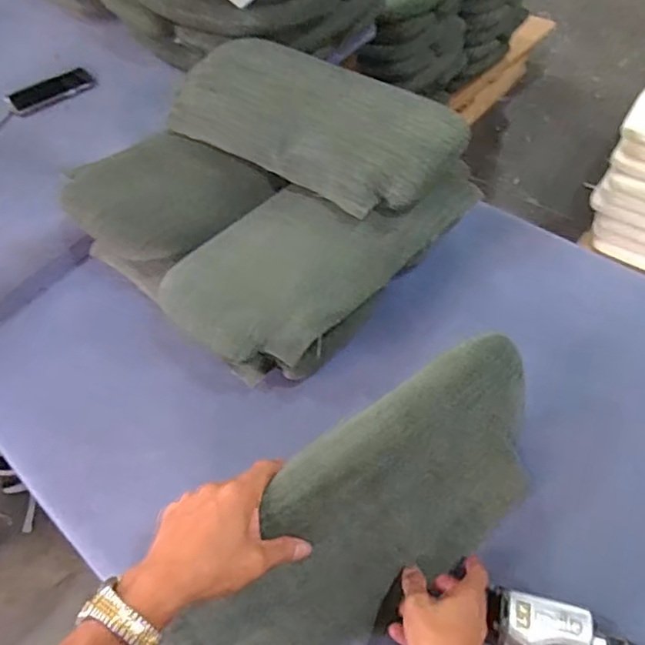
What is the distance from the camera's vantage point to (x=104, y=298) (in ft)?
2.874

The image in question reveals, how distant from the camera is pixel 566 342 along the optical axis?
74.2 cm

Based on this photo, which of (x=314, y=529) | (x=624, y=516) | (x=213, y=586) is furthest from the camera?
(x=624, y=516)

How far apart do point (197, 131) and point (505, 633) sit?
754 mm

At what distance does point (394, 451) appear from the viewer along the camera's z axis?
0.499 metres

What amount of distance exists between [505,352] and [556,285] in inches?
10.70

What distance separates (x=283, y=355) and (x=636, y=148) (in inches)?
46.77

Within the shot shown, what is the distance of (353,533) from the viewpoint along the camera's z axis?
523 mm

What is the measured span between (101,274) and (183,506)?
545 mm

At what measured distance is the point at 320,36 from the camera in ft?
3.442

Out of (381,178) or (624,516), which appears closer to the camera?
(624,516)

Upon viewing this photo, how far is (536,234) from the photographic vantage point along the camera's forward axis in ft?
2.729

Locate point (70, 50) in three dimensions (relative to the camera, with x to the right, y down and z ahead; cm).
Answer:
(-54.3, -58.6, 123.3)

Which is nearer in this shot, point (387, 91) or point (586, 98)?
point (387, 91)

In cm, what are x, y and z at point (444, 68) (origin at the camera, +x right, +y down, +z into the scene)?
(39.9, -83.2, 187.2)

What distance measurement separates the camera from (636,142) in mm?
1385

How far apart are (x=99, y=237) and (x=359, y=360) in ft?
1.283

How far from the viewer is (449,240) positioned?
862 mm

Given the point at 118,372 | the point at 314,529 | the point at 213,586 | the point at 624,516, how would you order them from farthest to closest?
1. the point at 118,372
2. the point at 624,516
3. the point at 314,529
4. the point at 213,586

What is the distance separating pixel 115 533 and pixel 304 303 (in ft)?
1.181

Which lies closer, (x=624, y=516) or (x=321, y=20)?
(x=624, y=516)

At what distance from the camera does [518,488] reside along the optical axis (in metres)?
0.641

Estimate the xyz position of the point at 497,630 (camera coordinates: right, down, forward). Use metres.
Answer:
(0.169, 0.298, 0.554)
